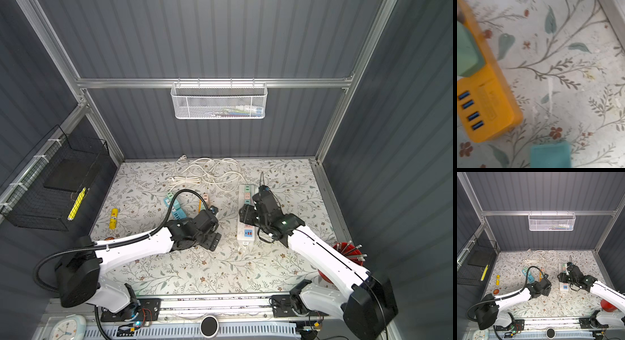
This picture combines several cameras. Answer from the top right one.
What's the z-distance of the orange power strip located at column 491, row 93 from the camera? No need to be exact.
I'd estimate 16cm.
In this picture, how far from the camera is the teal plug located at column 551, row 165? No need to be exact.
Approximately 14cm.
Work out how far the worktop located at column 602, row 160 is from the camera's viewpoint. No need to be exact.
About 16cm.
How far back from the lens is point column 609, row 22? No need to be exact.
Point column 609, row 22 sits about 19cm away.
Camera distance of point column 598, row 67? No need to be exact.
I'd say 18cm.
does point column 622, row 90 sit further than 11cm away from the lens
yes
